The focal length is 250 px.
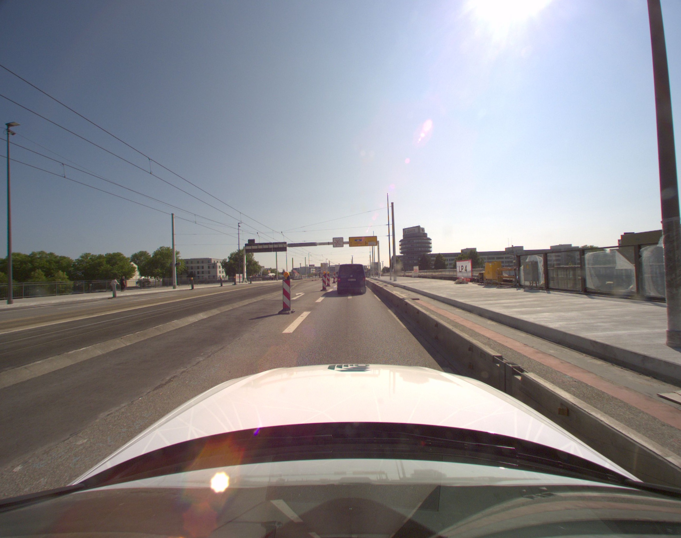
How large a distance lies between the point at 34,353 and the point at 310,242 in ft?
162

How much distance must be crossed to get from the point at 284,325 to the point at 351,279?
875 centimetres

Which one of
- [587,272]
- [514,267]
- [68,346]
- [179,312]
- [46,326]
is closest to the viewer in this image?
[68,346]

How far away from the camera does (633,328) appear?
512cm

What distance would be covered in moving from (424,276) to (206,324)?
34.4m

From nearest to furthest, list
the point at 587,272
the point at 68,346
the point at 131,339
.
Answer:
the point at 68,346 → the point at 131,339 → the point at 587,272

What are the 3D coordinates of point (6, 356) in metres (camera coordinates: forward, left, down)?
(4.31, 5.73, 1.48)

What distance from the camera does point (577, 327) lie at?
5475 millimetres

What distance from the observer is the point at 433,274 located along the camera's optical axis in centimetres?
3354

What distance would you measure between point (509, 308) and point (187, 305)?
12234 mm

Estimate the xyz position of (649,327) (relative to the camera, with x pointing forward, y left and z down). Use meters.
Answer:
(4.93, -5.88, 1.15)

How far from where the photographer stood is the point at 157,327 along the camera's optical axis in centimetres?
646

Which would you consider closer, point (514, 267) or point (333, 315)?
point (333, 315)

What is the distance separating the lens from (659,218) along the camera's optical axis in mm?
4195

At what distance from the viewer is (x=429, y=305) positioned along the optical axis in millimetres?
11165

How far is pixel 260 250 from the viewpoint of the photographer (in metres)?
54.8

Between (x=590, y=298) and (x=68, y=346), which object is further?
(x=590, y=298)

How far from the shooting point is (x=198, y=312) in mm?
8438

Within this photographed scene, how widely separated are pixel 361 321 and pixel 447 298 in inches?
240

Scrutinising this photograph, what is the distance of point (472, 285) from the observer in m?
17.2

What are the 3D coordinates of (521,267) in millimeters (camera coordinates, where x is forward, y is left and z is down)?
(14365, -9963, 13)

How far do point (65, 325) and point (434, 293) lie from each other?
1452 cm

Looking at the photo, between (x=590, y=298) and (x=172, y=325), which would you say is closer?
(x=172, y=325)
